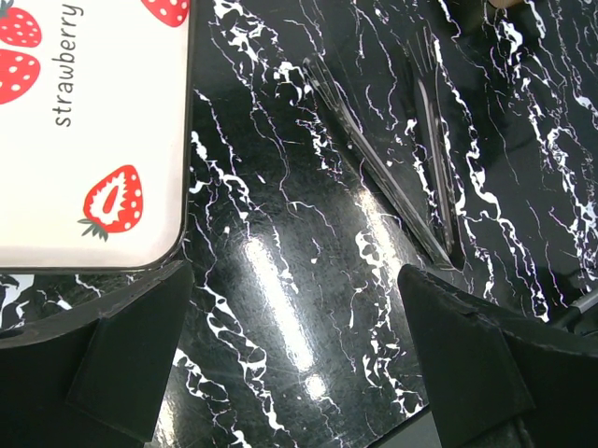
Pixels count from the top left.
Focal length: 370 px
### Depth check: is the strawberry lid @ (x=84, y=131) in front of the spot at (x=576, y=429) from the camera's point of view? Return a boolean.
False

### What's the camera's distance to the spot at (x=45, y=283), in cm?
29.4 cm.

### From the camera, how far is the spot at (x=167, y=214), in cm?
31.5 cm.

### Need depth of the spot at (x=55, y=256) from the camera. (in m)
0.291 m.

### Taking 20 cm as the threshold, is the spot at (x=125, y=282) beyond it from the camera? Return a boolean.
True

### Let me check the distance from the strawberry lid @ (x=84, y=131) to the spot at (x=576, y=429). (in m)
0.356 m.

